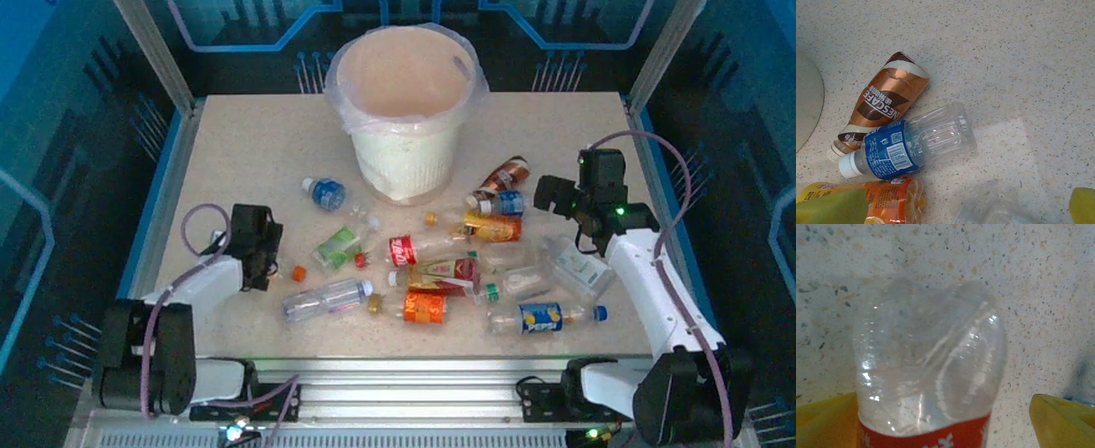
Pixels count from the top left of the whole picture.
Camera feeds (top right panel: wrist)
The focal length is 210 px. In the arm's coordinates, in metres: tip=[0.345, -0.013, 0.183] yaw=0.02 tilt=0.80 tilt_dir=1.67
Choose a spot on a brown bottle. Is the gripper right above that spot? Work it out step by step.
Brown bottle: at (882, 101)
Where the gripper would land: (979, 195)
Gap right in the picture ≈ -0.112 m
Gap up in the picture ≈ 0.107 m
Picture right, in the arm's axes = (cos(yaw), sin(yaw)) = (cos(0.02), sin(0.02)) = (1.000, 0.020)
Picture up, in the arm's axes = (-sin(yaw), cos(yaw)) = (-0.020, 1.000)
Move = gap right * picture right + gap up * picture up = -0.112 * (1.000, 0.020) + 0.107 * (-0.020, 1.000) = (-0.114, 0.105) m
New position = tip + move = (0.345, -0.013) + (-0.114, 0.105) = (0.231, 0.092) m
Distance to move = sqrt((-0.114)^2 + 0.105^2) = 0.155 m
Lined up (within 0.02 m)? 0.155 >= 0.02, so no
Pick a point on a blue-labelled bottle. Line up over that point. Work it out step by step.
Blue-labelled bottle: at (908, 144)
Where the gripper would land: (979, 195)
Gap right in the picture ≈ -0.073 m
Gap up in the picture ≈ 0.053 m
Picture right, in the arm's axes = (cos(yaw), sin(yaw)) = (cos(0.02), sin(0.02)) = (1.000, 0.020)
Picture up, in the arm's axes = (-sin(yaw), cos(yaw)) = (-0.020, 1.000)
Move = gap right * picture right + gap up * picture up = -0.073 * (1.000, 0.020) + 0.053 * (-0.020, 1.000) = (-0.074, 0.052) m
New position = tip + move = (0.345, -0.013) + (-0.074, 0.052) = (0.271, 0.039) m
Distance to move = sqrt((-0.074)^2 + 0.052^2) = 0.090 m
Lined up before the move (within 0.02 m)? 0.090 >= 0.02, so no
